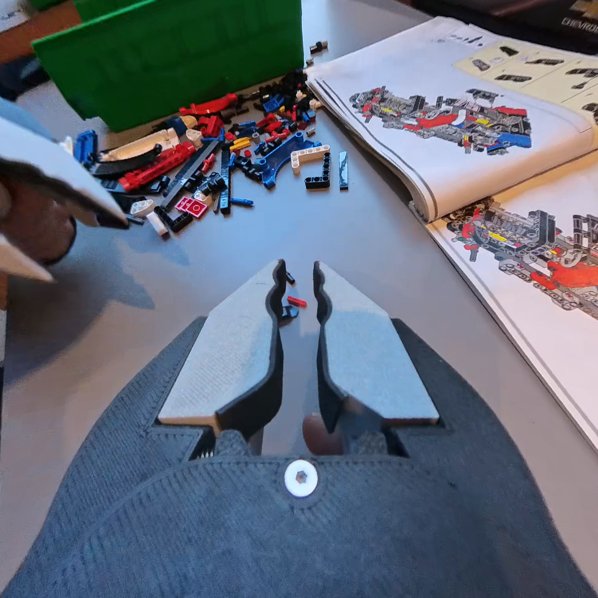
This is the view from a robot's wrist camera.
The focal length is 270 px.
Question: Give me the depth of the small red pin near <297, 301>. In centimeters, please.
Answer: 20.7

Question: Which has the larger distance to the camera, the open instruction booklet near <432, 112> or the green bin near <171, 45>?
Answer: green bin

